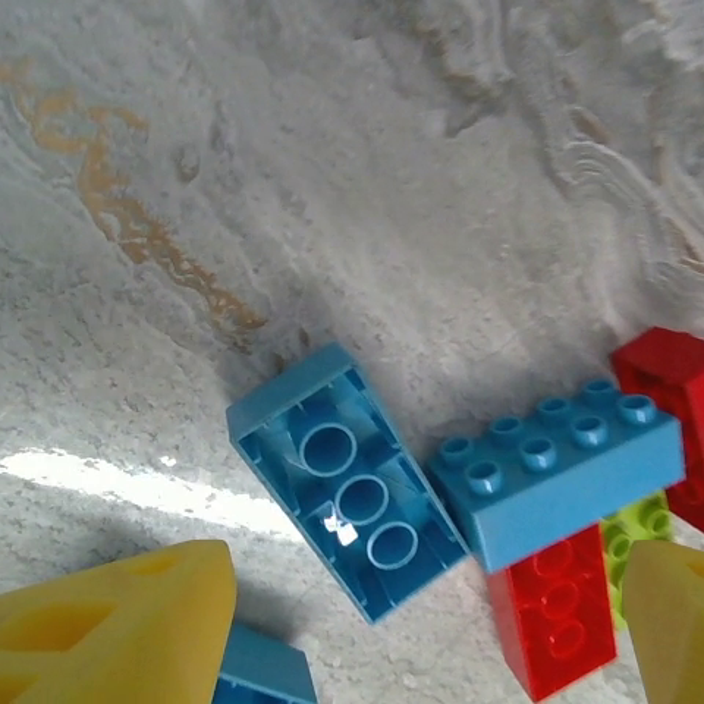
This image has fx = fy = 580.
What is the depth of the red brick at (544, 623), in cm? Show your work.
Actual span ≈ 3.7 cm
Edge pixels: (501, 645), (609, 592)
Span in pixels = sqrt((609 - 501)^2 + (645 - 592)^2) = 120 px
Depth = focal length * actual span / span in pixels = 580 * 3.7 / 120 = 17.9 cm
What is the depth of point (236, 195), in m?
0.130
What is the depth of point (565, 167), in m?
0.158
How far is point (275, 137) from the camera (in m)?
0.130
